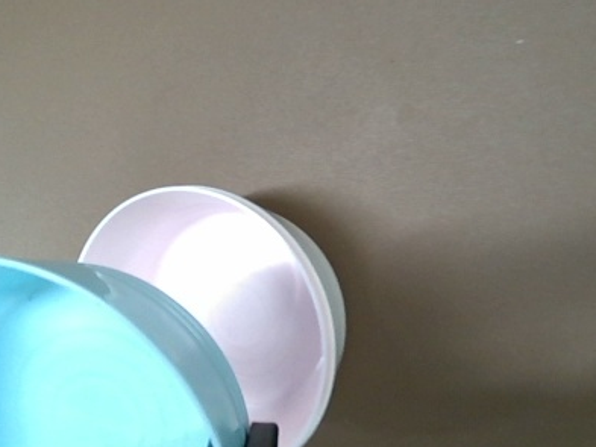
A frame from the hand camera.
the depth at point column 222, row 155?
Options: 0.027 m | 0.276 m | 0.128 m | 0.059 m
0.276 m
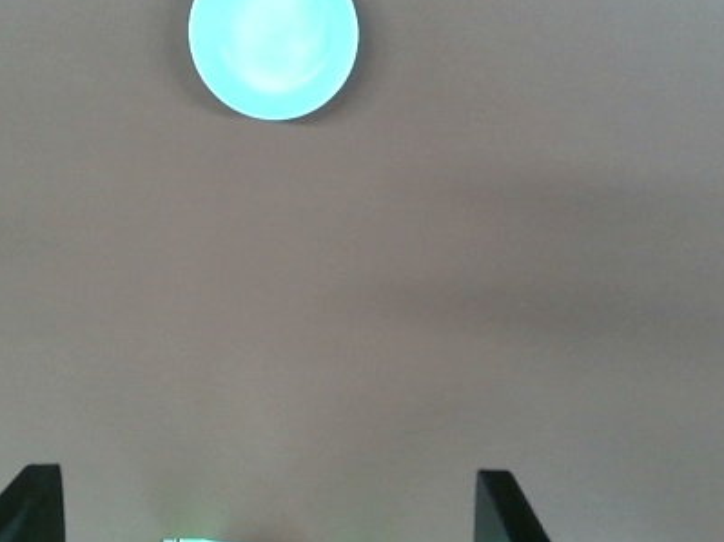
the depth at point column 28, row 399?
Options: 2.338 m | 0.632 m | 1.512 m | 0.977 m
0.632 m
